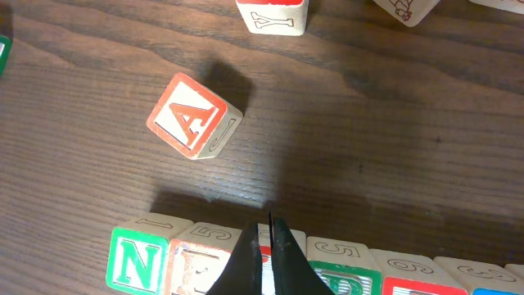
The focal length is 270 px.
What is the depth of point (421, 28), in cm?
13.1
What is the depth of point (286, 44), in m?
0.142
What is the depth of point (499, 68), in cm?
12.4
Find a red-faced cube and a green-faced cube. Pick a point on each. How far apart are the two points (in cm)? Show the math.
Red-faced cube: at (273, 16), depth ≈ 12.3 cm
Green-faced cube: at (342, 262), depth ≈ 10.9 cm
Difference in the image plane ≈ 11.1 cm
Depth difference = 12.3 - 10.9 = 1.4 cm
Distance = √(difference in the image plane² + depth difference²) = √(11.1² + 1.4²) = 11.2 cm
